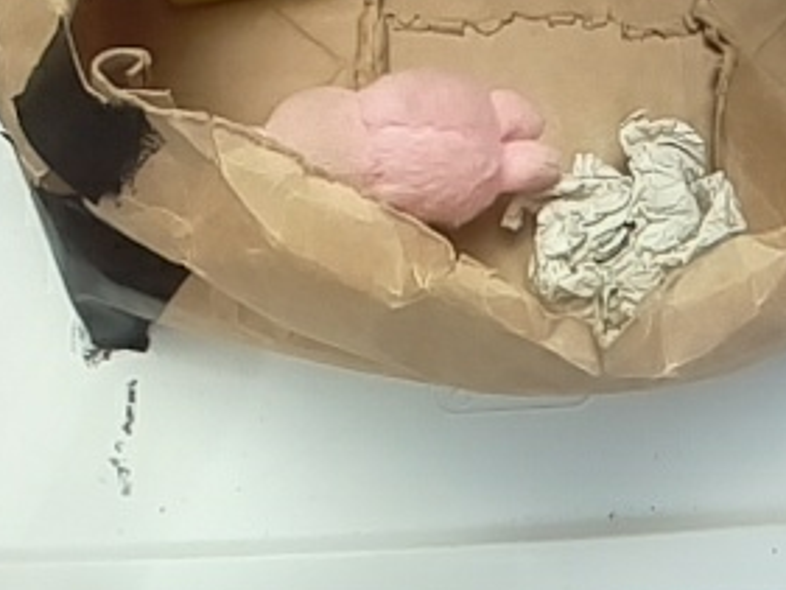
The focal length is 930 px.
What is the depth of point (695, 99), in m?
0.288
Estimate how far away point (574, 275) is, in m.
0.252
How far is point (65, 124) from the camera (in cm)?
17.2
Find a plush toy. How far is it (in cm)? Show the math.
Pixel: (432, 144)
Edge pixels: (293, 98), (553, 185)
Span in pixels = √((553 - 293)² + (185 - 98)²) = 274 px
True span ≈ 7.7 cm
Distance from the camera = focal length · true span / span in pixels = 930 · 7.7 / 274 = 26.1 cm
